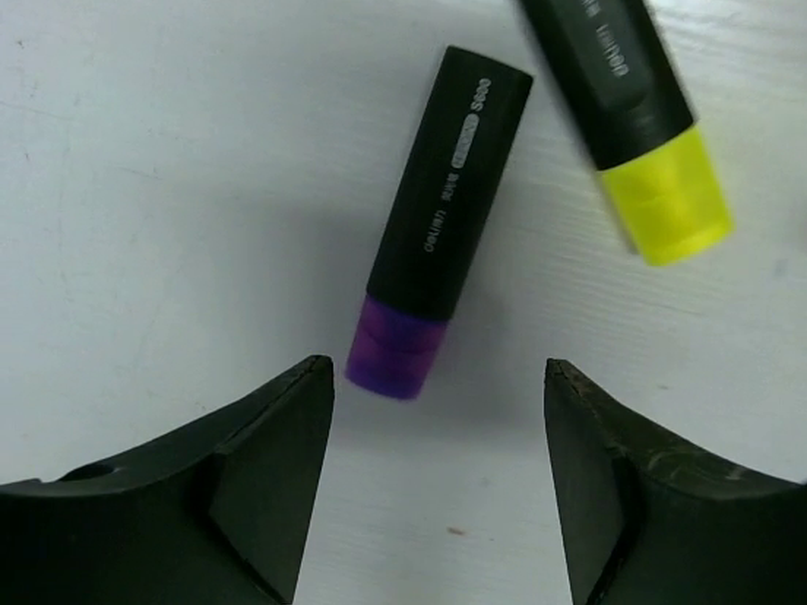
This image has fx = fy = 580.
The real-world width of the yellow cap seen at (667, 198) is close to 1.0 in.
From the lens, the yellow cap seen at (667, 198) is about 5.8 in away.
